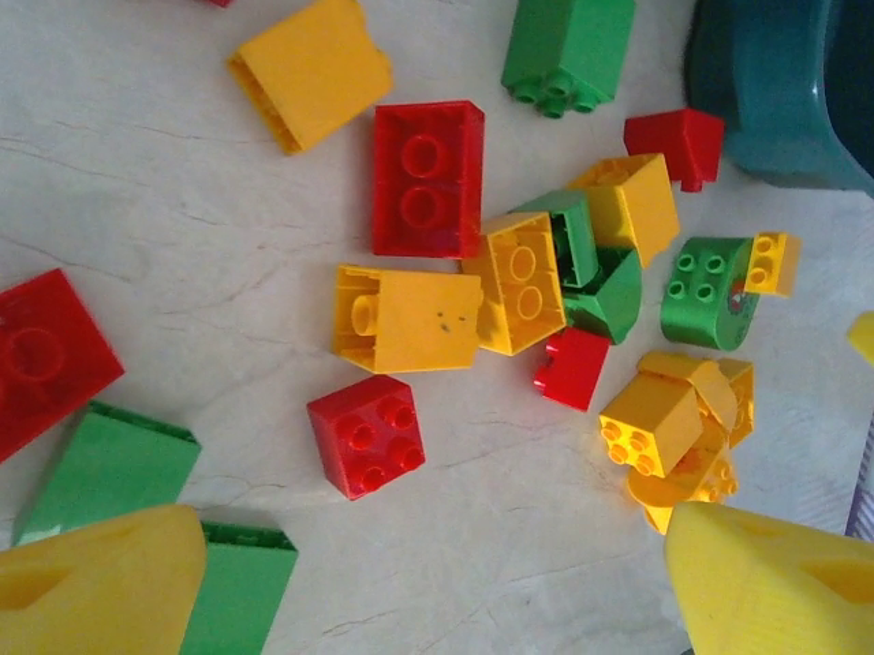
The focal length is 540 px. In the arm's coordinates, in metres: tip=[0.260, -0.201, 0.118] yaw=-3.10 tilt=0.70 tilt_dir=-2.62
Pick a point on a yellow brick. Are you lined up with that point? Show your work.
Yellow brick: at (314, 71)
Where the gripper would land if lowered straight down: (244, 401)
Error right in the picture ≈ 0.019 m
Error up in the picture ≈ 0.099 m
Picture right, in the arm's axes = (cos(yaw), sin(yaw)) = (cos(-3.10), sin(-3.10)) = (-0.999, -0.042)
Picture up, in the arm's axes = (-sin(yaw), cos(yaw)) = (0.042, -0.999)
Move = error right * picture right + error up * picture up = 0.019 * (-0.999, -0.042) + 0.099 * (0.042, -0.999) = (-0.015, -0.100) m
New position = tip + move = (0.260, -0.201) + (-0.015, -0.100) = (0.245, -0.301) m
Length of the move = sqrt((-0.015)^2 + (-0.100)^2) = 0.101 m
Lined up (within 0.02 m)? 0.101 >= 0.02, so no
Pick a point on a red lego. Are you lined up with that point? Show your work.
Red lego: at (429, 143)
Where the gripper would land if lowered straight down: (244, 401)
Error right in the picture ≈ 0.054 m
Error up in the picture ≈ 0.082 m
Picture right, in the arm's axes = (cos(yaw), sin(yaw)) = (cos(-3.10), sin(-3.10)) = (-0.999, -0.042)
Picture up, in the arm's axes = (-sin(yaw), cos(yaw)) = (0.042, -0.999)
Move = error right * picture right + error up * picture up = 0.054 * (-0.999, -0.042) + 0.082 * (0.042, -0.999) = (-0.051, -0.084) m
New position = tip + move = (0.260, -0.201) + (-0.051, -0.084) = (0.209, -0.285) m
Length of the move = sqrt((-0.051)^2 + (-0.084)^2) = 0.098 m
Lined up (within 0.02 m)? 0.098 >= 0.02, so no
